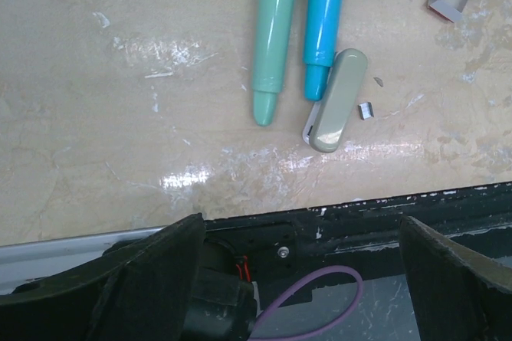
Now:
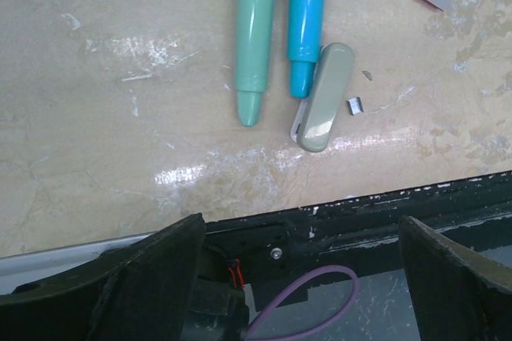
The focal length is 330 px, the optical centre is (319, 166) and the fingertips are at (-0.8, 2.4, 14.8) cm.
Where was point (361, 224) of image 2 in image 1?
[367, 227]
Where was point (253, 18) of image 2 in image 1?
[273, 22]
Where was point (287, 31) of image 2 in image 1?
[304, 37]
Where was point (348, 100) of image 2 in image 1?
[360, 105]
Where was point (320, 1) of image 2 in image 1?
[337, 9]
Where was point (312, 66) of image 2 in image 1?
[326, 70]
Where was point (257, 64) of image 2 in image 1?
[274, 66]
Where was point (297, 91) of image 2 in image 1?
[310, 94]
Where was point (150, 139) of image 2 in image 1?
[168, 134]
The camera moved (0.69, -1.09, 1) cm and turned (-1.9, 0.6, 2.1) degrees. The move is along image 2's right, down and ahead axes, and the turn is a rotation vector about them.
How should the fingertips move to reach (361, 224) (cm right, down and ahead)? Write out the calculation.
Match in image 1: (367, 227)
Lens distortion: small
Without the rotation = (367, 227) rotated by (1.9, -0.6, -2.1) degrees = (365, 214)
Shift in y = 214 - 224 = -10 px
Pixels from centre = 214 - 166 = 48 px
Depth = (focal length × move down - pixels from centre × move ahead) / shift = (330 × (-1.09) - 48 × 1) / (-10) = (-359.7 - 48) / (-10) = -407.7 / (-10) = 40.8 cm
Right of the camera = (x - centre x) × depth / focal length = (361 - 319) × 40.8 / 330 = 5.2 cm
Down from the camera = (y - centre y) × depth / focal length = (224 - 166) × 40.8 / 330 = 7.2 cm
Offset = (right, down, depth) - fingertips = (5.2, 7.2, 40.8) - (-0.8, 2.4, 14.8) = (6.0, 4.8, 26.0) cm
If I closed now, would that point be between the fingertips? no
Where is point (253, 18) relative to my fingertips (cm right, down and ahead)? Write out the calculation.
Match in image 1: (273, 22)
Lens distortion: small
Without the rotation = (273, 22) rotated by (1.9, -0.6, -2.1) degrees = (263, 10)
Shift in x = 263 - 253 = 10 px
Pixels from centre = 263 - 319 = -56 px
Depth = (focal length × move right - pixels from centre × move ahead) / shift = (330 × 0.69 - (-56) × 1) / 10 = (227.7 - (-56)) / 10 = 283.7 / 10 = 28.4 cm
Right of the camera ≈ -5.7 cm
Down from the camera ≈ -12.9 cm
Offset = (right, down, depth) - fingertips = (-5.7, -12.9, 28.4) - (-0.8, 2.4, 14.8) = (-4.9, -15.3, 13.6) cm
If I closed now, would that point be between the fingertips? no
